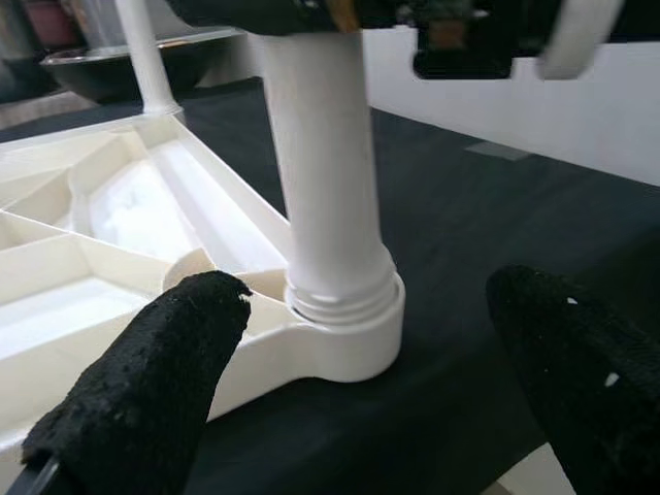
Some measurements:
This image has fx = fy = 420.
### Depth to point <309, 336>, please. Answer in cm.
18.7 cm.

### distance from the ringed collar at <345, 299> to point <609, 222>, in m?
0.235 m.

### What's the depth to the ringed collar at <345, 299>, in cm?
18.2 cm.

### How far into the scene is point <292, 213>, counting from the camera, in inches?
6.7 in.

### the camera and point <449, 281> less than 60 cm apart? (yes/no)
Yes.

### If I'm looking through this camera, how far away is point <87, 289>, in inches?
11.2 in.

